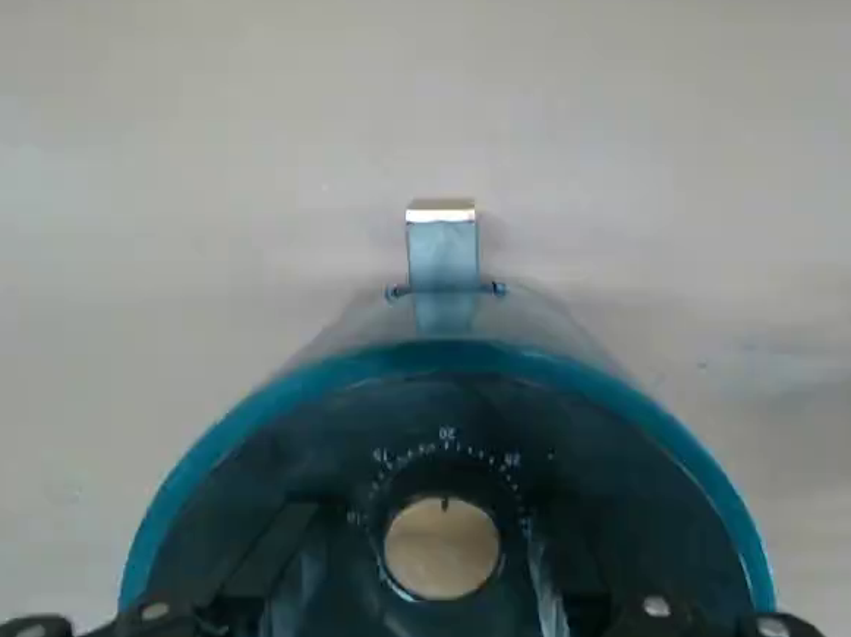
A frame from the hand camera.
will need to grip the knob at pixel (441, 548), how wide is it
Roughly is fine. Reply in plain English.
The physical width of the knob at pixel (441, 548) comes out to 31 millimetres.
